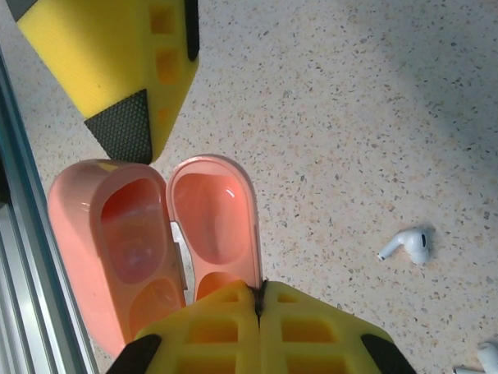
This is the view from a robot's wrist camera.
(1) Which way should the gripper drift, right or left, to bump into the earbud at (413, 238)? Return JSON.
Solution: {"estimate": "right"}
(2) If the camera swivels sideways, in which direction, left or right, is the salmon-pink charging case at (112, 209) lost before it is ever centred? Return JSON.
Solution: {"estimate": "right"}
(3) Looking through the wrist camera, on which side of the gripper would you find the earbud at (413, 238): right or left? Return JSON.
Solution: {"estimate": "right"}
